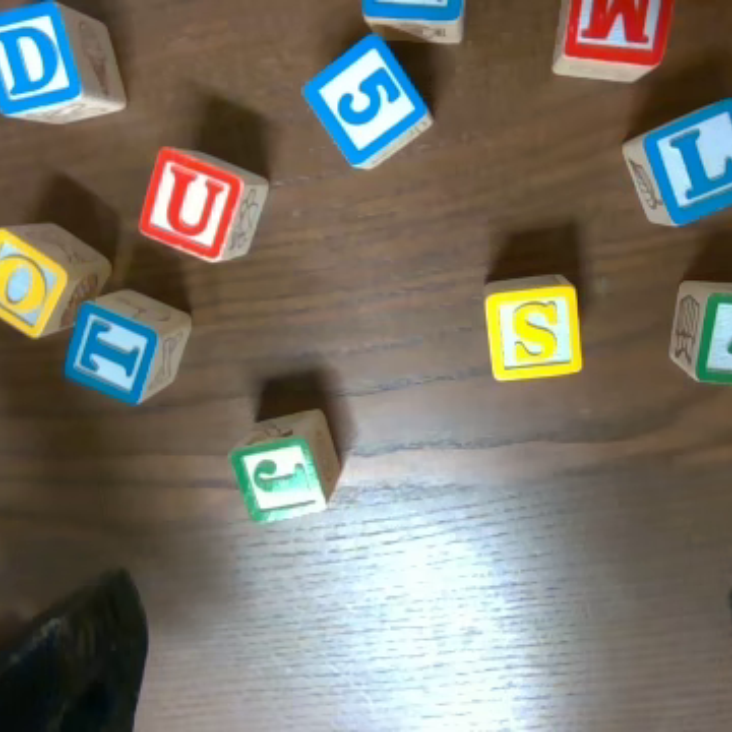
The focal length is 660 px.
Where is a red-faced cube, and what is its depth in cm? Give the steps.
Location: (204, 204)
Opposite edges: (149, 188), (255, 224)
Apparent size = sqrt((255 - 149)**2 + (224 - 188)**2) = 112 px
Physical size ~ 3.7 cm
Depth = focal length * physical size / apparent size = 660 * 3.7 / 112 = 21.8 cm
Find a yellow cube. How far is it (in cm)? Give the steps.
Location: (533, 324)
Opposite edges: (528, 279), (538, 377)
Apparent size = sqrt((538 - 528)**2 + (377 - 279)**2) = 99 px
Physical size ~ 3.3 cm
Depth = focal length * physical size / apparent size = 660 * 3.3 / 99 = 22.0 cm
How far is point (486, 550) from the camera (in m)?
0.276
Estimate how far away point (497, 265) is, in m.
0.246
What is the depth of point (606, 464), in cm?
26.2
